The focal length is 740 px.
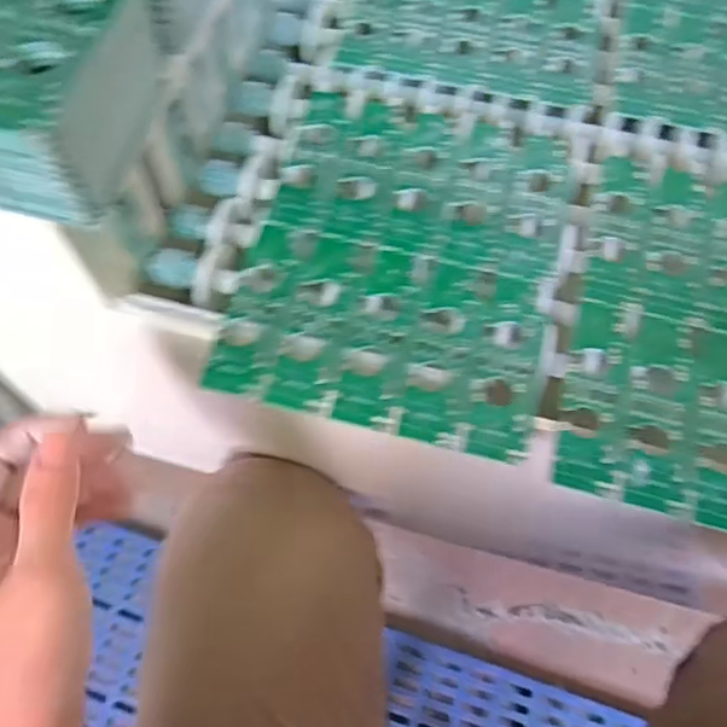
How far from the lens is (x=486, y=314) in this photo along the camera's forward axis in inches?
15.55

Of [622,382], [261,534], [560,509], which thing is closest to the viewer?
[622,382]

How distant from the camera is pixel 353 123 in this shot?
1.489 ft

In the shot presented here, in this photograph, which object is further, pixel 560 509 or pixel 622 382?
pixel 560 509

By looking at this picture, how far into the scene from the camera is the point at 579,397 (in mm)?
376

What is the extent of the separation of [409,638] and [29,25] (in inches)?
42.68

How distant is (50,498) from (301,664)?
0.251 m

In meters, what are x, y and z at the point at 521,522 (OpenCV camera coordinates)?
(0.131, 0.131, 0.615)

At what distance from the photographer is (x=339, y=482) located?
57.2 centimetres

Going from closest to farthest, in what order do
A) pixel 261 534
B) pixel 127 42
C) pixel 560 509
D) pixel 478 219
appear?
pixel 127 42, pixel 478 219, pixel 261 534, pixel 560 509

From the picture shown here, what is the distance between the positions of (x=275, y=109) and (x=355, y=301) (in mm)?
159

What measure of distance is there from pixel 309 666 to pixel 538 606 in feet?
2.748

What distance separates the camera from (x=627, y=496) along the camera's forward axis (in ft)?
1.173

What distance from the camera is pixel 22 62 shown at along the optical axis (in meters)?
0.268

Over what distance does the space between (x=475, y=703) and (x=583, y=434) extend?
3.053 feet

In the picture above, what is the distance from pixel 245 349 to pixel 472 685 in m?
0.957

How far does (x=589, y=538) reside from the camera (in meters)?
0.595

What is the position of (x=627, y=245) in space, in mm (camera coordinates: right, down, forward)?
(150, -67, 413)

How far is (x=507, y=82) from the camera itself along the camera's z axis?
47.4cm

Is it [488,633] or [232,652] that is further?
[488,633]

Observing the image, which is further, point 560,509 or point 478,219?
point 560,509

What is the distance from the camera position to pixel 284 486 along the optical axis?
55.2 cm

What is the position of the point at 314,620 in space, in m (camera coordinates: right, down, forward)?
(-0.033, 0.172, 0.504)
